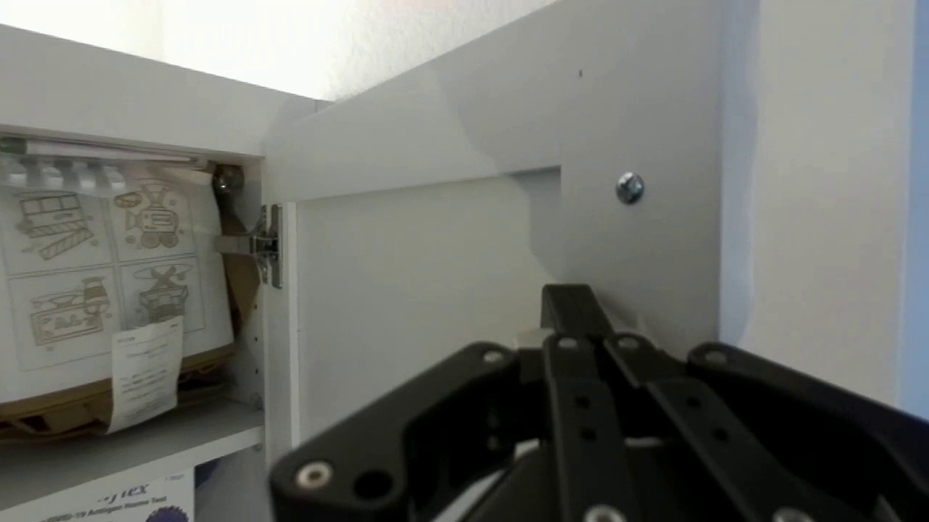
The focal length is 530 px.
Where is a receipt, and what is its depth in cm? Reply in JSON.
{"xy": [146, 373], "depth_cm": 42.3}
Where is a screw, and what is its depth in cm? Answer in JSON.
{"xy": [631, 188], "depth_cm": 16.8}
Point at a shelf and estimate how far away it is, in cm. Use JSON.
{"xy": [218, 443], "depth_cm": 42.4}
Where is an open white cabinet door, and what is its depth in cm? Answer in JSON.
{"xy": [406, 269], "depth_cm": 28.4}
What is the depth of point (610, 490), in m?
0.074
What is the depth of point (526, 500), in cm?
8.3
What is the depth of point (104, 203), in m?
0.409
